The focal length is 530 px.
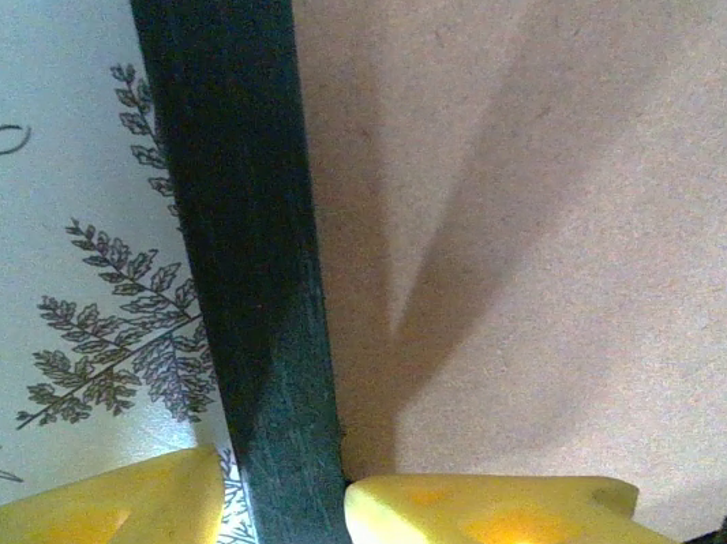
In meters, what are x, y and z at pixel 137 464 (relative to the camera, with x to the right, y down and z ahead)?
(-0.035, 0.029, 0.080)

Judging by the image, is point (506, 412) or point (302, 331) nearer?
point (302, 331)

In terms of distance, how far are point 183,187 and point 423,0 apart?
0.039 metres

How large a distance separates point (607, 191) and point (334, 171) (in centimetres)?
4.8

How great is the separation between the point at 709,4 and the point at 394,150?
53mm

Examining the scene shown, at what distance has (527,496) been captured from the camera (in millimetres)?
74

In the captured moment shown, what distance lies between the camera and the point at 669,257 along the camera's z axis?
100 millimetres

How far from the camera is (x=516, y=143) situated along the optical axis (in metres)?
0.082

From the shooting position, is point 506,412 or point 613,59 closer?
point 613,59

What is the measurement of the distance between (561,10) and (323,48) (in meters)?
0.035

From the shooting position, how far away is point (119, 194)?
0.068 metres

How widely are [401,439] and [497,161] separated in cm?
5.3

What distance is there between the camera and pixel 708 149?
0.092m

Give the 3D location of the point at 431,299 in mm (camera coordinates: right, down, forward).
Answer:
(11, 4, 88)

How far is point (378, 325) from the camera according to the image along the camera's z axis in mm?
87

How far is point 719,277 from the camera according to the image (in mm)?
106

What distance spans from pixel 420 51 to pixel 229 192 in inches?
1.28

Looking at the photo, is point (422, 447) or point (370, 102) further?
point (422, 447)

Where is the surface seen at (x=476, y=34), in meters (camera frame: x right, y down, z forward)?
(0.015, -0.032, 0.073)

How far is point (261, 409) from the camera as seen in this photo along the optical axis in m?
0.077

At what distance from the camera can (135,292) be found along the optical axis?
0.243ft
